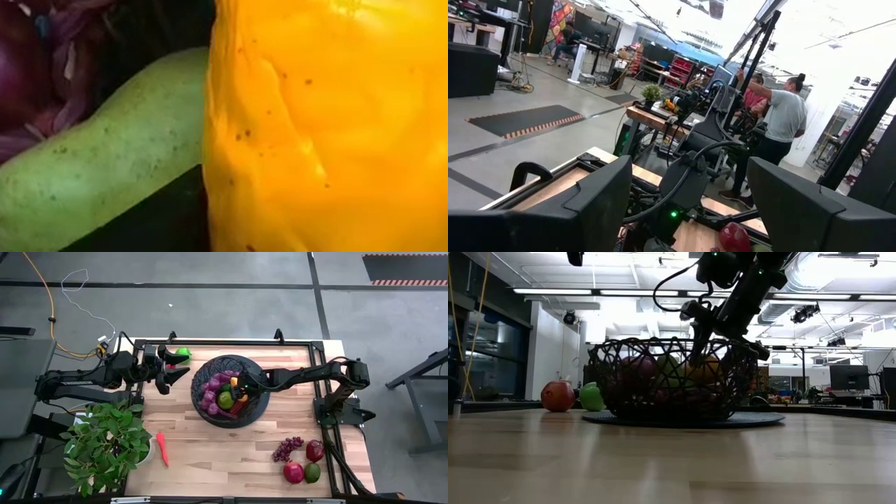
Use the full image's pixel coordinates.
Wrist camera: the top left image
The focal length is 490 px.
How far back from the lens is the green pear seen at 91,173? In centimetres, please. 12.1 cm.
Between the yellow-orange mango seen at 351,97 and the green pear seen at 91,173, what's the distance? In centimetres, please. The distance is about 7.0 cm.
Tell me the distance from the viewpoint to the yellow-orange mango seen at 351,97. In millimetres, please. Roughly 75 mm.
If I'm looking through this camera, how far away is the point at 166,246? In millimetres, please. The camera is 75 mm from the point at 166,246.
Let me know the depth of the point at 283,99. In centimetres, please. About 7.7 cm from the camera.
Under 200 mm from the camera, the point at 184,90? yes
